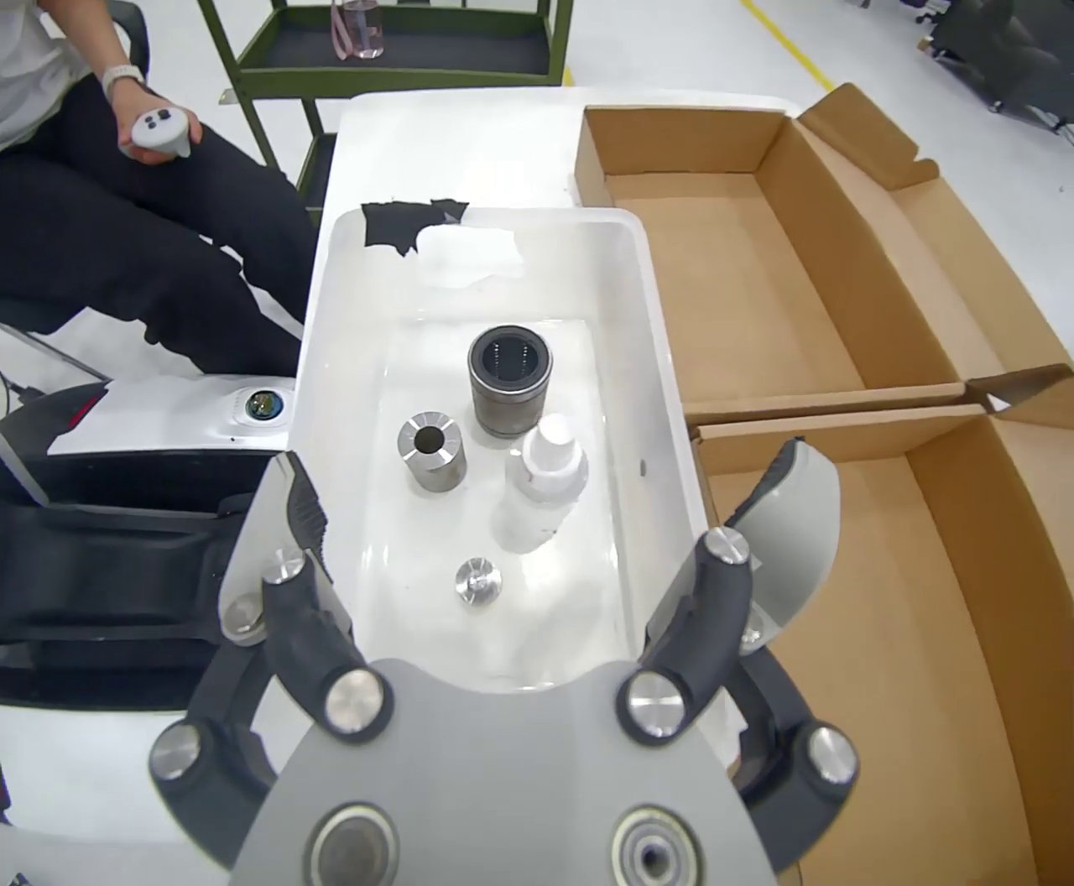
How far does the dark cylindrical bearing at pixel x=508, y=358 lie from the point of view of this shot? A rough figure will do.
0.27 meters.
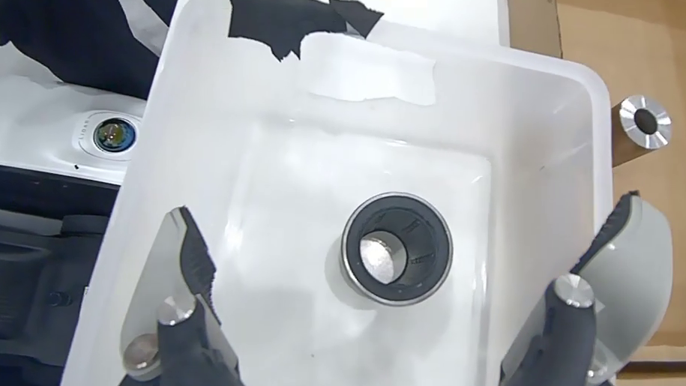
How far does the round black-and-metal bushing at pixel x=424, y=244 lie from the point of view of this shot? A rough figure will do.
0.18 meters.
